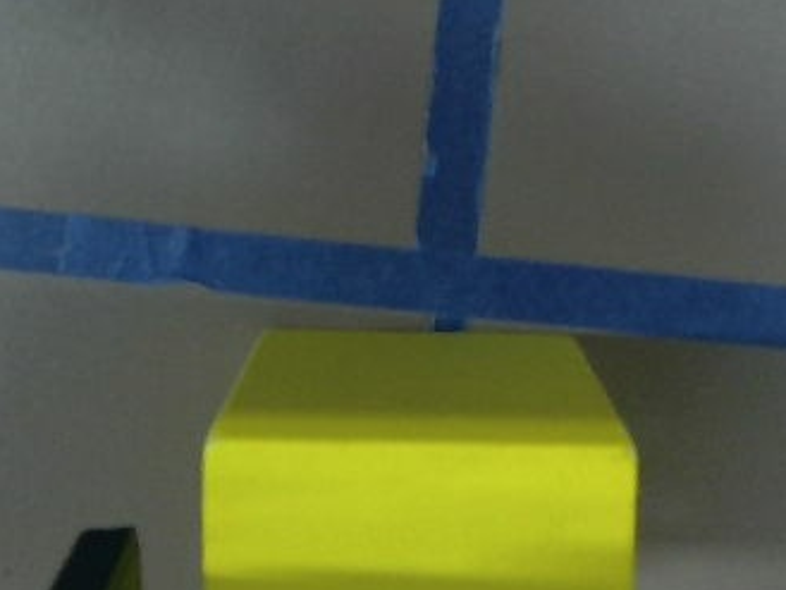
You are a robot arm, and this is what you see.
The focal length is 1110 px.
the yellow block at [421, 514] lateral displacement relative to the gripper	Left: 0.3 in.
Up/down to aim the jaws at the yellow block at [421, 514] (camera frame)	Up.
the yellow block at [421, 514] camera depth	5.0 in.
